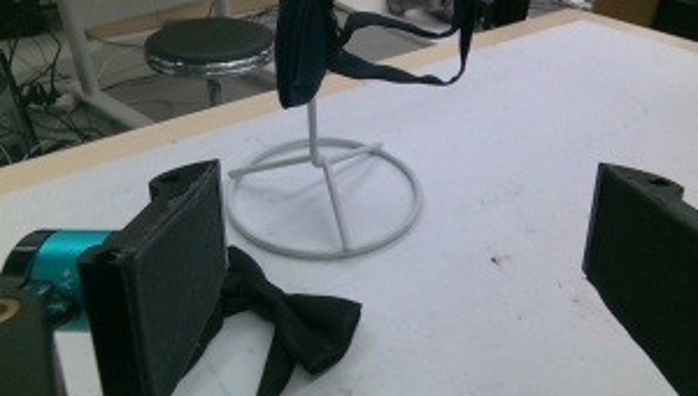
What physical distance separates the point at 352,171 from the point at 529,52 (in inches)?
13.16

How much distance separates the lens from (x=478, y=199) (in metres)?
0.358

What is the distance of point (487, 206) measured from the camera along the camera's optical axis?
0.352 m

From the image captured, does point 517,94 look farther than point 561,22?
No

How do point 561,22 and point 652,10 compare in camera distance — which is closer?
point 561,22

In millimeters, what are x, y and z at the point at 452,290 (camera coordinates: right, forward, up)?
(59, 289, -52)

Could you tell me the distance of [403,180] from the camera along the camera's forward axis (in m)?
0.373

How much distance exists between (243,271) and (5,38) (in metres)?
2.670

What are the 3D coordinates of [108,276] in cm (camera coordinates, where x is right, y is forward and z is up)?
(-3.1, 6.6, -1.0)

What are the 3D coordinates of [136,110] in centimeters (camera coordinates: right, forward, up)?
(-75.3, 177.2, 31.0)

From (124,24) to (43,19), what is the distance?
41.2 centimetres

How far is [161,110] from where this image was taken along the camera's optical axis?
5.853 ft

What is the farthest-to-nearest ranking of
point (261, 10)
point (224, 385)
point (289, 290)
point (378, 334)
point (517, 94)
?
point (261, 10) > point (517, 94) > point (289, 290) > point (378, 334) > point (224, 385)

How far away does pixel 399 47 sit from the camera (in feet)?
7.900

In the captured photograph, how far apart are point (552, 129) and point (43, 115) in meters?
1.757

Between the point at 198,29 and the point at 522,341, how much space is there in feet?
4.031

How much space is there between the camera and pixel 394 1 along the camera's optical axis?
265.0 centimetres

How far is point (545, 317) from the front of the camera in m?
0.275

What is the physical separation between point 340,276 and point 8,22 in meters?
2.675

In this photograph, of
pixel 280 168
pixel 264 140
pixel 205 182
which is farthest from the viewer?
pixel 264 140

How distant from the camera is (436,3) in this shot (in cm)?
249.7

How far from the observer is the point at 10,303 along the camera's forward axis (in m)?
0.062

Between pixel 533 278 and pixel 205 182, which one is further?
pixel 533 278
